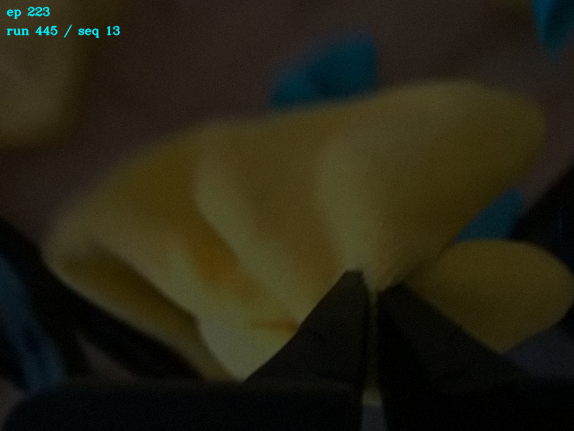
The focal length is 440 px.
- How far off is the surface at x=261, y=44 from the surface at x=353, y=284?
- roughly 240 mm
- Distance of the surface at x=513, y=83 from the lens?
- roughly 306 mm
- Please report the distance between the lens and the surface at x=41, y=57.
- roughly 275 mm
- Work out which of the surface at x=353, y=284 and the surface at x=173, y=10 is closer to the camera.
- the surface at x=353, y=284
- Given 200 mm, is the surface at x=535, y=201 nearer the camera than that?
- no
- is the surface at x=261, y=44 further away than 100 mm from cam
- yes
